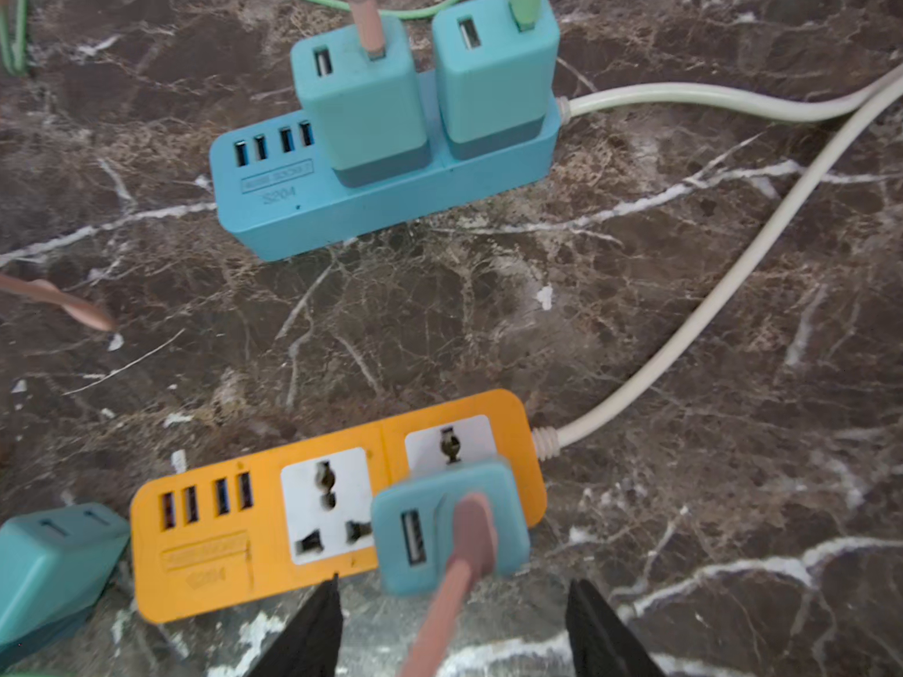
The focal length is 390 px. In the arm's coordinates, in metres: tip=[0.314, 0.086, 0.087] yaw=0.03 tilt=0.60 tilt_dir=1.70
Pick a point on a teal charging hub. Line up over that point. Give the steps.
Teal charging hub: pixel (290, 210)
Spot straight below the gripper: (453, 559)
Offset right in the image ≈ -0.077 m
Offset up in the image ≈ 0.111 m
Image right, in the arm's axes = (cos(yaw), sin(yaw)) = (cos(0.03), sin(0.03)) = (1.000, 0.030)
Image up, in the arm's axes = (-sin(yaw), cos(yaw)) = (-0.030, 1.000)
Move = offset right × image right + offset up × image up = -0.077 × (1.000, 0.030) + 0.111 × (-0.030, 1.000) = (-0.080, 0.109) m
Target = tip + move = (0.314, 0.086) + (-0.080, 0.109) = (0.234, 0.195) m
Length of the move = √((-0.080)² + 0.109²) = 0.135 m
Already lined up (within 0.02 m)? 0.135 ≥ 0.02, so no
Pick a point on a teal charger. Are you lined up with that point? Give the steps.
Teal charger: pixel (495, 60)
Spot straight below the gripper: (453, 559)
Offset right in the image ≈ 0.012 m
Offset up in the image ≈ 0.139 m
Image right, in the arm's axes = (cos(yaw), sin(yaw)) = (cos(0.03), sin(0.03)) = (1.000, 0.030)
Image up, in the arm's axes = (-sin(yaw), cos(yaw)) = (-0.030, 1.000)
Move = offset right × image right + offset up × image up = 0.012 × (1.000, 0.030) + 0.139 × (-0.030, 1.000) = (0.008, 0.139) m
Target = tip + move = (0.314, 0.086) + (0.008, 0.139) = (0.322, 0.225) m
Length of the move = √(0.008² + 0.139²) = 0.139 m
Lined up (within 0.02 m)? 0.139 ≥ 0.02, so no
